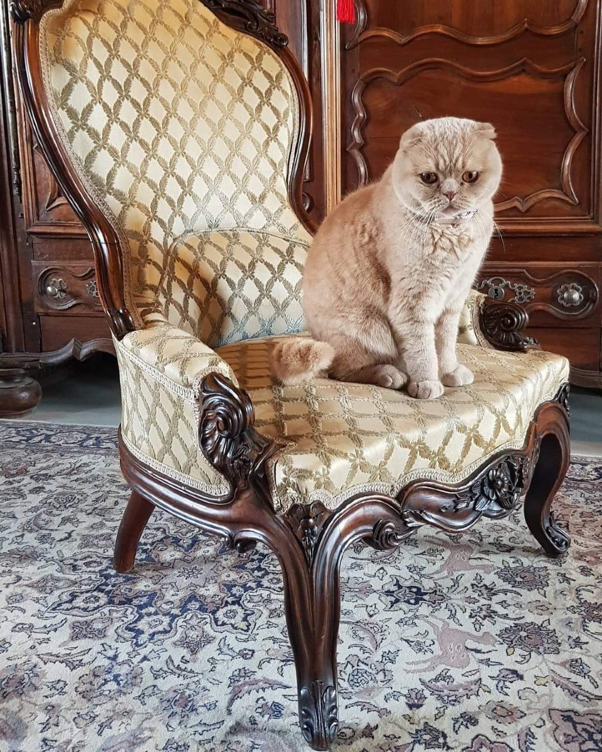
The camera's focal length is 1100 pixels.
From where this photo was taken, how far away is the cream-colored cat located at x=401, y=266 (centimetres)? Looks like 194 centimetres.
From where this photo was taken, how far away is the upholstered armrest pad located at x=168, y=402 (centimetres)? Looks like 182 centimetres.
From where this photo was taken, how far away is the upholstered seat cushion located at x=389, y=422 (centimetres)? Looks like 179 centimetres.
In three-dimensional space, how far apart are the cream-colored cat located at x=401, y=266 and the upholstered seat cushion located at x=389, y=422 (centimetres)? That's roughly 31 centimetres.
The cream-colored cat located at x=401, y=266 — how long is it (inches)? 20 inches.
